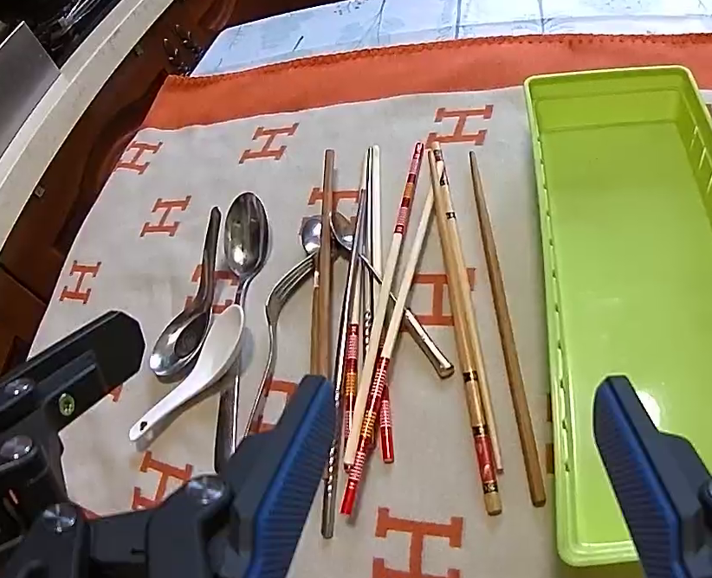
**Compute the depth of the surface at (471,289) in camera coordinates. Use millimetres. Reply in plain English.**
The z-distance from the camera to the surface at (471,289) is 305 millimeters.

**The surface at (507,149) vs the surface at (360,86), which is nearer the lens? Reply in plain English.**
Between the surface at (507,149) and the surface at (360,86), the one that comes first in depth is the surface at (507,149).

**What's the camera's distance to the surface at (708,446)? Use millimetres. Reply in plain English.**
The distance from the camera to the surface at (708,446) is 209 millimeters.

**Tell me whether the surface at (169,537) is closer to the camera than the surface at (608,273). (Y/N)**
Y

**Please verify whether the lens is less than 40 millimeters from the surface at (241,567). (Y/N)**
N

